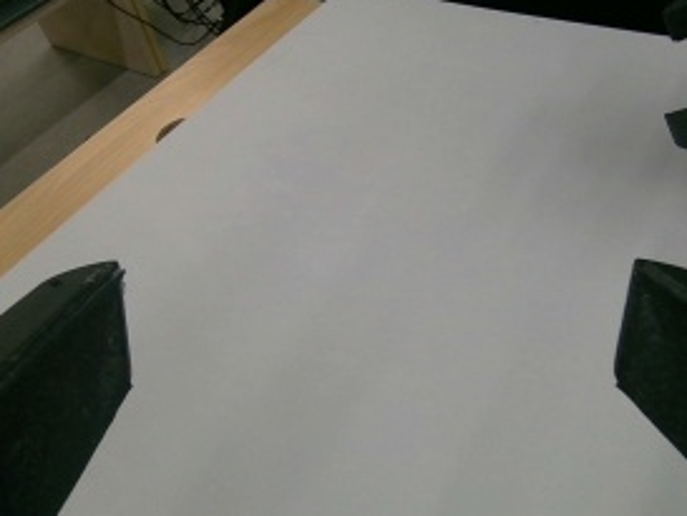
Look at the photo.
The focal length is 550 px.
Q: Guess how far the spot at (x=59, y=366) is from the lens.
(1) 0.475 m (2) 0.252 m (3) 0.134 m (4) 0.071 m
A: 4
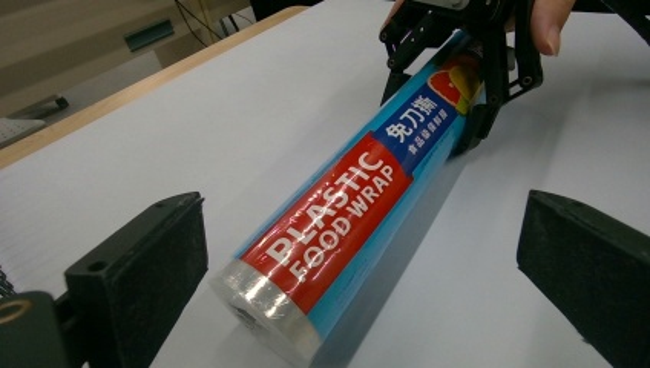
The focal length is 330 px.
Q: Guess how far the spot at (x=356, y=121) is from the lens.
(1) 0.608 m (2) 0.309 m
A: 2
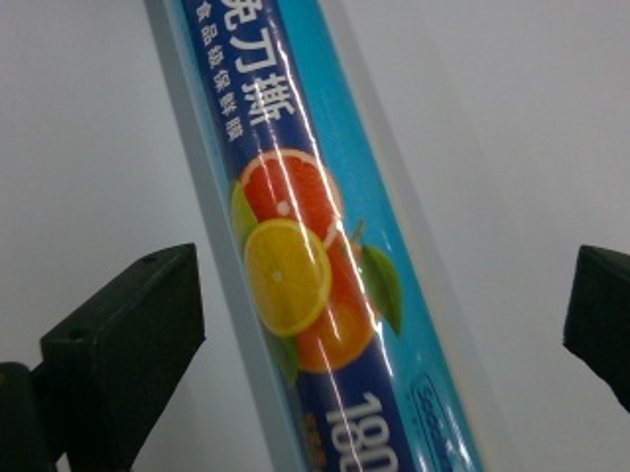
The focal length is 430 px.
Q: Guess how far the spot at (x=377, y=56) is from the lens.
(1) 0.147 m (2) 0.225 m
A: 2
